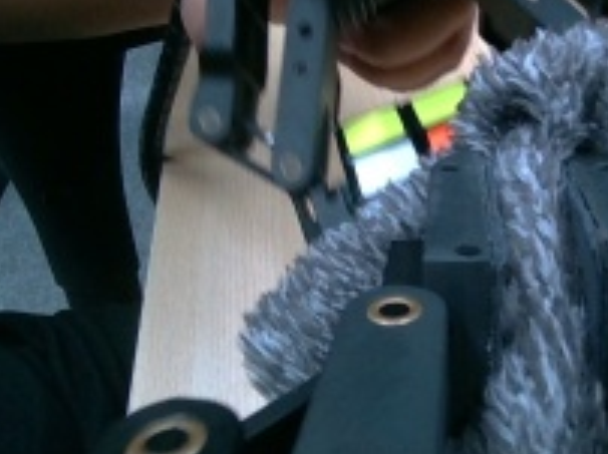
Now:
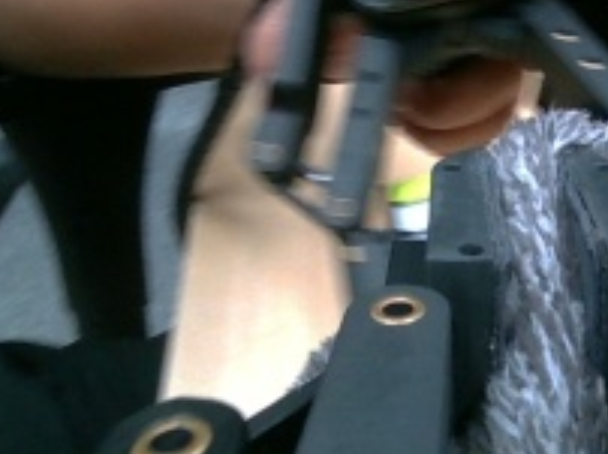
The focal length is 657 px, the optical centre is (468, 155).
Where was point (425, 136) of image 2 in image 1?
[376, 75]
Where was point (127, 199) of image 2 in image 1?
[103, 167]
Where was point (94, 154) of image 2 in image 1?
[63, 123]
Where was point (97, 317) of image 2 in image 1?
[88, 286]
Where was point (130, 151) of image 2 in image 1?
[100, 118]
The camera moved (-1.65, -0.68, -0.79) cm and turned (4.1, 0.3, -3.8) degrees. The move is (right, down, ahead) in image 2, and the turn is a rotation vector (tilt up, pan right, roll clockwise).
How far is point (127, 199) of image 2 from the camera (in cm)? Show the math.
Same point in image 1: (103, 167)
Lens distortion: small
Without the rotation = (103, 167) rotated by (-4.1, -0.3, 3.8) degrees = (96, 190)
Shift in x = 96 − 127 = -31 px
Pixels from centre = 96 − 468 = -372 px
Depth = (focal length × move right − pixels from centre × move ahead) / shift = (657 × (-1.65) − (-372) × (-0.79)) / (-31) = (-1084.05 − 293.88) / (-31) = -1377.93 / (-31) = 44.4 cm
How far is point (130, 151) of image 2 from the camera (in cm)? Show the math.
Same point in image 1: (100, 118)
Lens distortion: small
Without the rotation = (100, 118) rotated by (-4.1, -0.3, 3.8) degrees = (98, 141)
Shift in x = 98 − 130 = -32 px
Pixels from centre = 98 − 468 = -370 px
Depth = (focal length × move right − pixels from centre × move ahead) / shift = (657 × (-1.65) − (-370) × (-0.79)) / (-32) = (-1084.05 − 292.3) / (-32) = -1376.35 / (-32) = 43.0 cm
